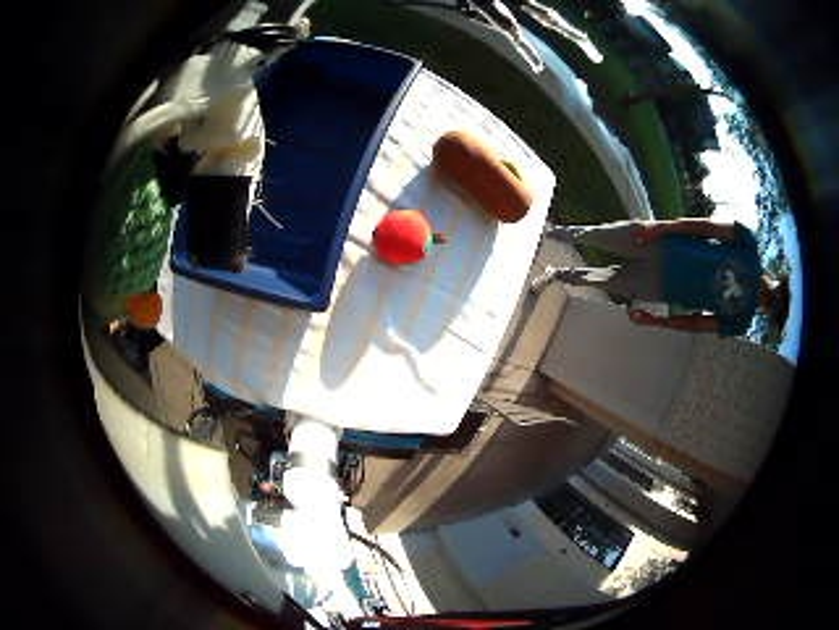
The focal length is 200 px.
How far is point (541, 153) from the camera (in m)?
1.340
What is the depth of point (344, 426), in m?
0.312
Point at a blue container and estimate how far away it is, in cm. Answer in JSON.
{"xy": [323, 156], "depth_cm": 24.1}
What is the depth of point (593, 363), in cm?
119.4
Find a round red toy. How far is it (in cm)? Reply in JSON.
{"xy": [402, 234], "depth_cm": 24.9}
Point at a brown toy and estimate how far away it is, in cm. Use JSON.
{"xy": [465, 158], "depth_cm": 26.1}
